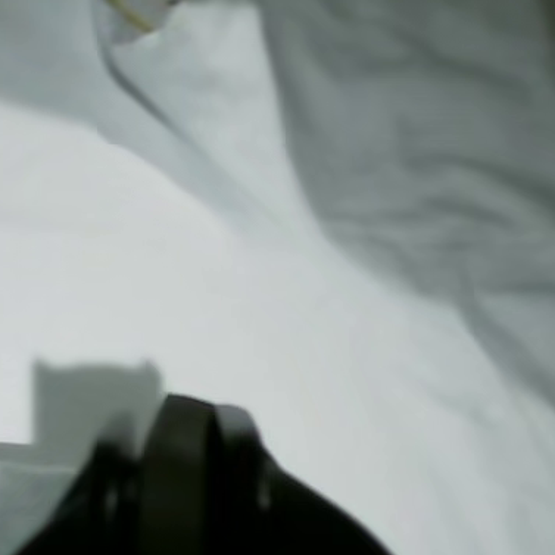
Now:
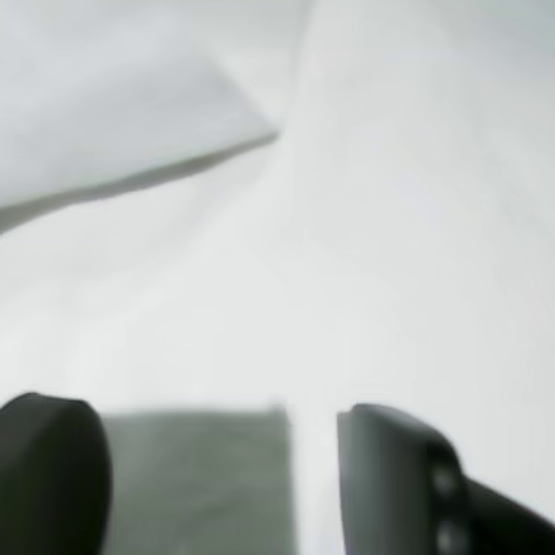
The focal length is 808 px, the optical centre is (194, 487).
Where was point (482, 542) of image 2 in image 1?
on the gripper
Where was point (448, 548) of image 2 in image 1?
on the gripper
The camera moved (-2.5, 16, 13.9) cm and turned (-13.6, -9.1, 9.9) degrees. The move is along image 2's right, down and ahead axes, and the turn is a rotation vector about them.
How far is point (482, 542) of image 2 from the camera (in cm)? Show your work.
Same point in image 1: it moves with the camera, so can't triangulate
Depth ≈ 8.3 cm
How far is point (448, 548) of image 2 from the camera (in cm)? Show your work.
Same point in image 1: it moves with the camera, so can't triangulate
Depth ≈ 8.3 cm
